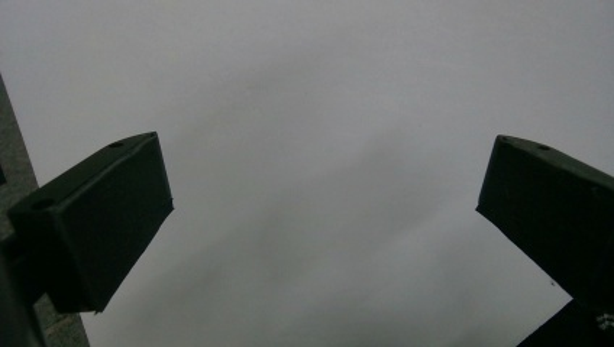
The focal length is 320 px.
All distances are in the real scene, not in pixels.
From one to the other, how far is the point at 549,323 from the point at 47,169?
9.09 inches

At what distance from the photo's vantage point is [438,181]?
15.1 cm

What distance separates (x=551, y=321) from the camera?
0.435 ft

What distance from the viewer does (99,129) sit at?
0.493 ft

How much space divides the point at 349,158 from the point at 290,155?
2.9 centimetres

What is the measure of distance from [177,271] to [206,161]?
0.164 ft

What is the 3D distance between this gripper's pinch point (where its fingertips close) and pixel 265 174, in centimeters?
4.7

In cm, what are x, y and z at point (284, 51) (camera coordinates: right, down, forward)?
(-1.2, -6.7, 17.1)

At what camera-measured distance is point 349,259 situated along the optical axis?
0.136 m

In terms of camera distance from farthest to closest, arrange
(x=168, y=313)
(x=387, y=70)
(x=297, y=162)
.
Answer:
(x=387, y=70)
(x=297, y=162)
(x=168, y=313)

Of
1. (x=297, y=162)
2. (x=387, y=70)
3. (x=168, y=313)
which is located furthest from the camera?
(x=387, y=70)

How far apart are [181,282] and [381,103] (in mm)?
127

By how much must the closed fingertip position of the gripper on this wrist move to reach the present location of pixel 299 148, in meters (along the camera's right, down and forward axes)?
(-0.009, -0.008, 0.045)

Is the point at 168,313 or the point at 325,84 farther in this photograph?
the point at 325,84

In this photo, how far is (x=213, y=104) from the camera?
0.518 feet

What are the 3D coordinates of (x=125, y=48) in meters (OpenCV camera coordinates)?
(-0.097, -0.067, 0.166)

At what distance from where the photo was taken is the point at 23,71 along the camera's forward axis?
15.8 centimetres

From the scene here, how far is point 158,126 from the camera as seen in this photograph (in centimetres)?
15.2

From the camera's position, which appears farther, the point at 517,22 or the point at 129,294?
the point at 517,22

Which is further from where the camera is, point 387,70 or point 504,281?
point 387,70

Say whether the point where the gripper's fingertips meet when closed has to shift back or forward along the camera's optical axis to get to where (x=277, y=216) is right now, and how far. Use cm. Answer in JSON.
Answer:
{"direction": "forward", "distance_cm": 3.3}

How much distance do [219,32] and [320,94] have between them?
0.222 feet

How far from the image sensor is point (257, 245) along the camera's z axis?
136 millimetres

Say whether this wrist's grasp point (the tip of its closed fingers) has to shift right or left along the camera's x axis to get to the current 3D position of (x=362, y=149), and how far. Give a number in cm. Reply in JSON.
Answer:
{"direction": "right", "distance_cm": 2.3}

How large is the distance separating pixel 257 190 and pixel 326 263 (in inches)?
1.78

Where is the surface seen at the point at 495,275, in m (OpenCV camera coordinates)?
(0.083, 0.045, 0.137)

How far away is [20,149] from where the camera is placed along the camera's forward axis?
0.479 ft
